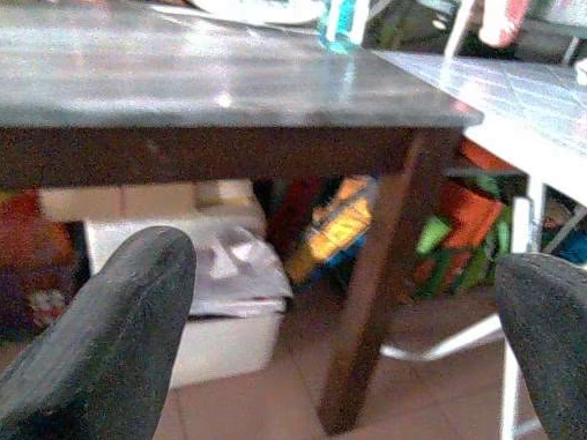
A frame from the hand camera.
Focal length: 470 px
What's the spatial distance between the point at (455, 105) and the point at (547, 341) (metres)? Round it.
0.54m.

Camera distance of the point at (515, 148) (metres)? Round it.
0.55m.

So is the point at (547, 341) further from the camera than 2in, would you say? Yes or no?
Yes.

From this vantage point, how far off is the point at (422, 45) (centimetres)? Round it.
100cm.

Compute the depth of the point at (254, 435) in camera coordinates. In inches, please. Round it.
36in.

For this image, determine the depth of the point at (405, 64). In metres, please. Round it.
0.72m.

